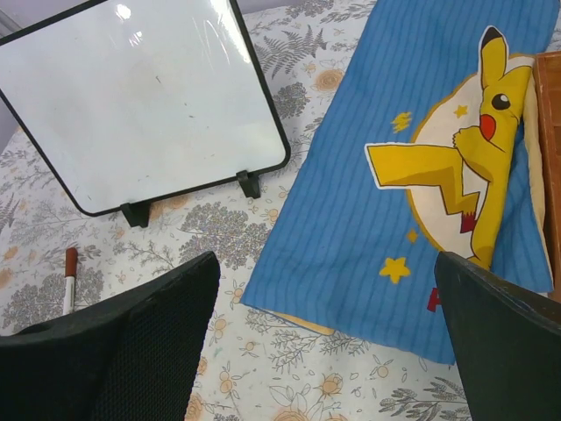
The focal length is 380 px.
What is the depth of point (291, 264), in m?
0.377
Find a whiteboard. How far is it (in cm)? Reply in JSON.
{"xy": [126, 79], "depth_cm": 39.1}
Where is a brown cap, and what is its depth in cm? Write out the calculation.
Pixel: (72, 253)
Endpoints: (71, 275), (72, 247)
Apparent size = sqrt((72 - 71)^2 + (275 - 247)^2) = 28 px
Real size: about 3.7 cm
Distance from the camera = focal length * real size / apparent size = 380 * 3.7 / 28 = 50.2 cm
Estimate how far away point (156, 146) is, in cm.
42.6
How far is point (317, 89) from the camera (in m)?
0.502
